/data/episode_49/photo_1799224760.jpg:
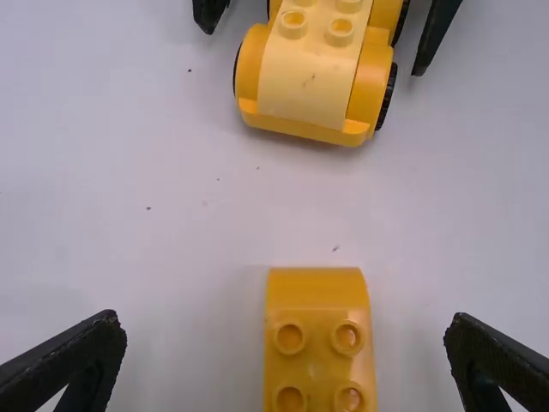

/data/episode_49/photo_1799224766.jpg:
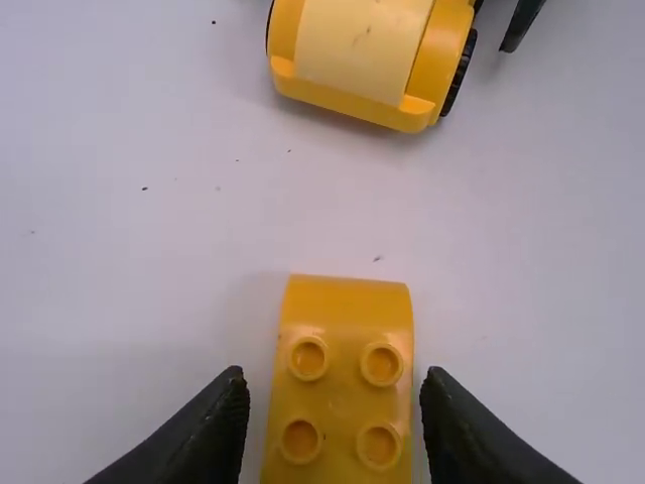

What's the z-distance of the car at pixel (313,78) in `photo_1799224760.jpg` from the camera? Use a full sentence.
The z-distance from the camera to the car at pixel (313,78) in `photo_1799224760.jpg` is 4.5 in.

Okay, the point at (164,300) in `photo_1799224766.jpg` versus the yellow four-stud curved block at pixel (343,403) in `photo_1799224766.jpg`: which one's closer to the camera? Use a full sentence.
Weighing the point at (164,300) in `photo_1799224766.jpg` against the yellow four-stud curved block at pixel (343,403) in `photo_1799224766.jpg` for camera distance, the nearer is the yellow four-stud curved block at pixel (343,403) in `photo_1799224766.jpg`.

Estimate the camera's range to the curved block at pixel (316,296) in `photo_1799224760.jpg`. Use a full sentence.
Seen from the camera, the curved block at pixel (316,296) in `photo_1799224760.jpg` lies at a depth of 4.0 in.

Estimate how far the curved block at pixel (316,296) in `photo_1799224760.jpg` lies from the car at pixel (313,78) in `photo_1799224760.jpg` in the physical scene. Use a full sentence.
Taking depth into account, the car at pixel (313,78) in `photo_1799224760.jpg` and the curved block at pixel (316,296) in `photo_1799224760.jpg` are 2.9 in apart.

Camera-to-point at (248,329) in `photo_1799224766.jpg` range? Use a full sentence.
Measured from the camera, the point at (248,329) in `photo_1799224766.jpg` is 4.4 in away.

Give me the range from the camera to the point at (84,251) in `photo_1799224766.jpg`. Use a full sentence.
The z-distance from the camera to the point at (84,251) in `photo_1799224766.jpg` is 4.6 in.

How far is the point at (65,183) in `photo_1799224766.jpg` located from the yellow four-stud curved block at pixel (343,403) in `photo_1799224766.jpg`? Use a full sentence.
The yellow four-stud curved block at pixel (343,403) in `photo_1799224766.jpg` lies at a distance from the point at (65,183) in `photo_1799224766.jpg` of about 4.4 in.

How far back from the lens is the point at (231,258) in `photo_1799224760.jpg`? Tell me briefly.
The point at (231,258) in `photo_1799224760.jpg` sits 5.0 in from the camera.

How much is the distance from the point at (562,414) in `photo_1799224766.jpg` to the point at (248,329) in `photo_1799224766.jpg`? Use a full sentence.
Measured point to point, the point at (562,414) in `photo_1799224766.jpg` and the point at (248,329) in `photo_1799224766.jpg` are 3.5 in apart.

